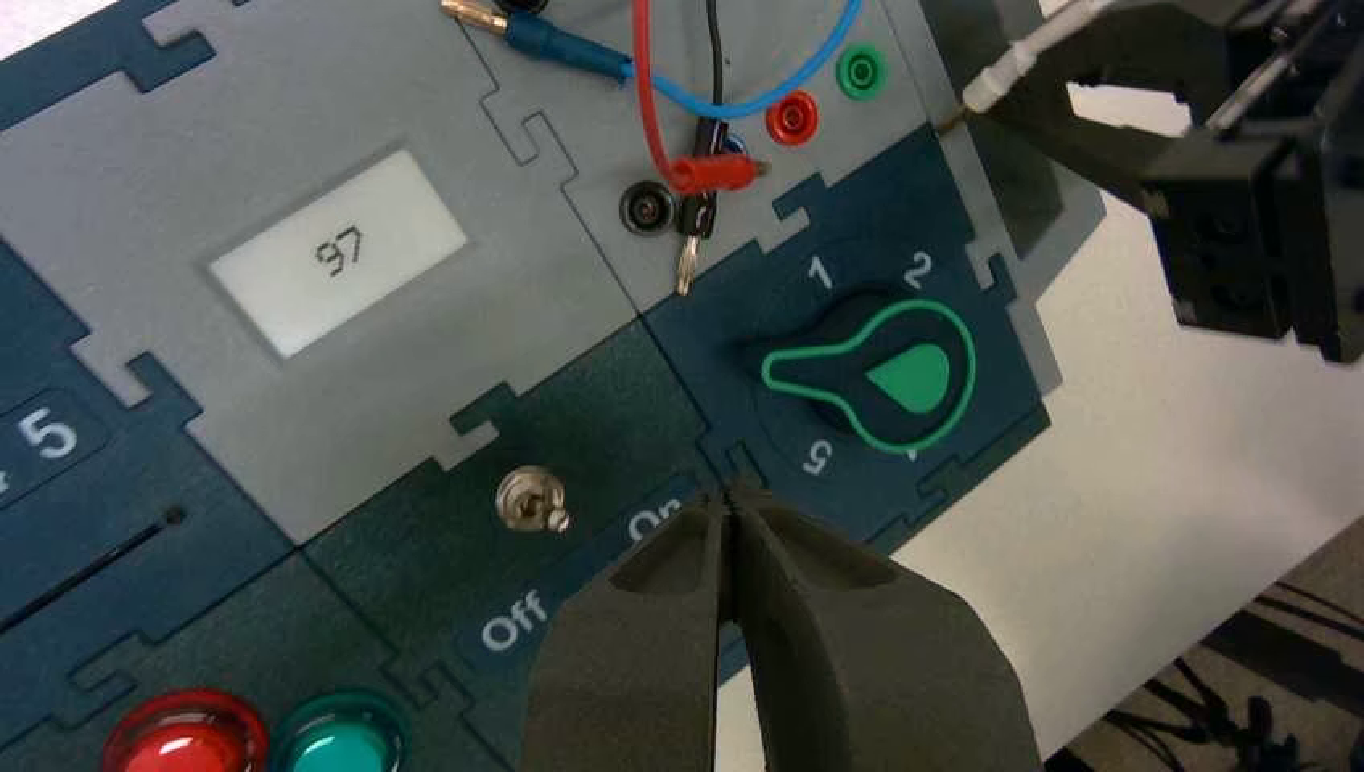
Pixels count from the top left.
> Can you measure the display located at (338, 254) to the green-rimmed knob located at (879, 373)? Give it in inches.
5.3in.
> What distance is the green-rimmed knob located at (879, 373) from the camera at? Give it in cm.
18.4cm.
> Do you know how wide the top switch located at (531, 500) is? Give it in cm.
1.8cm.
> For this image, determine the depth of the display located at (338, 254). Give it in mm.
157mm.
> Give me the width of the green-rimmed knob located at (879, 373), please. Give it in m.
0.049m.
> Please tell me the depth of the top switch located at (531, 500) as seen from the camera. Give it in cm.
18.0cm.
